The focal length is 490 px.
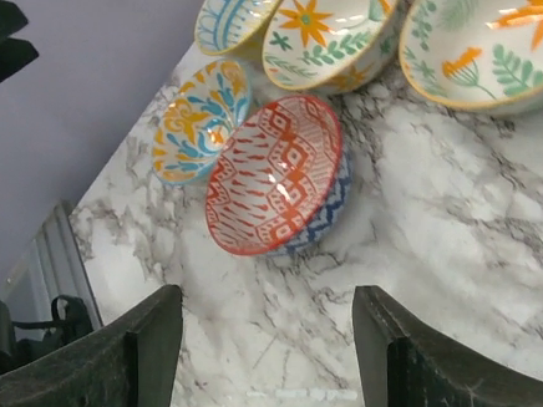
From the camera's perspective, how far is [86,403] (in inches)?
3.00

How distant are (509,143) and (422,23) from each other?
9.2 cm

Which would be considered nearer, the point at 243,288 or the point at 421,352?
the point at 421,352

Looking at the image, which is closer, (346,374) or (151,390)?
(151,390)

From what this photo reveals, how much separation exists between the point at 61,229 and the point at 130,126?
164 mm

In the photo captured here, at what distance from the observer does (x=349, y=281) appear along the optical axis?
32.1cm

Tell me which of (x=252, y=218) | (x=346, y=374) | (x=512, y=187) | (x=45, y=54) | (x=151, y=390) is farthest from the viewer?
(x=45, y=54)

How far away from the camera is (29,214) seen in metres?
0.672

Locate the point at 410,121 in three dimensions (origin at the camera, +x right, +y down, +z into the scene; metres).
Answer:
(0.097, -0.057, 0.342)

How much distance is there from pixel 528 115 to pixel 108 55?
49.6 cm

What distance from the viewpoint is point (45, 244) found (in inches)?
26.21

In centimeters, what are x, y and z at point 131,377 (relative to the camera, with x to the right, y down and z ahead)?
(-2.8, 3.5, 9.7)

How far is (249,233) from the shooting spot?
1.185 ft

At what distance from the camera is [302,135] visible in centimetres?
36.7

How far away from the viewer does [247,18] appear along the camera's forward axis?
1.684 ft

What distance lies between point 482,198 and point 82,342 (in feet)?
0.812

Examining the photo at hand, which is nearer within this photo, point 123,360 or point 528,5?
point 123,360

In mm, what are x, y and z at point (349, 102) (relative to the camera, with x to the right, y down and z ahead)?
(62, -79, 391)

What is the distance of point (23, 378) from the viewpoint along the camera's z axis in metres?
0.079

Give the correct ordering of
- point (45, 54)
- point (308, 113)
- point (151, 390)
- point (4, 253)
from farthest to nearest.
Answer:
point (4, 253)
point (45, 54)
point (308, 113)
point (151, 390)

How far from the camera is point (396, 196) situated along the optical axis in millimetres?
324

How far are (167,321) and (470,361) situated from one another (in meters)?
0.077

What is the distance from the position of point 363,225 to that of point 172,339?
0.219 meters
